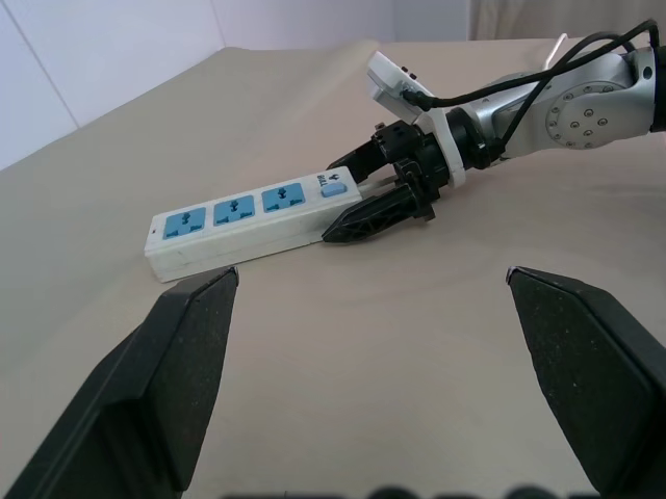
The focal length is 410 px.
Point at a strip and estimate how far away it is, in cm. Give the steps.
Location: (234, 217)
Opposite edges: (144, 252), (361, 195)
Size in pixels = √((361 − 144)² + (252 − 195)²) = 224 px
Actual size ≈ 17.7 cm
Distance = focal length × actual size ÷ size in pixels = 410 × 17.7 ÷ 224 = 32.4 cm
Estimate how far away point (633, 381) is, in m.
0.06
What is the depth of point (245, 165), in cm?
47.2
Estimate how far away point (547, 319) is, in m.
0.09
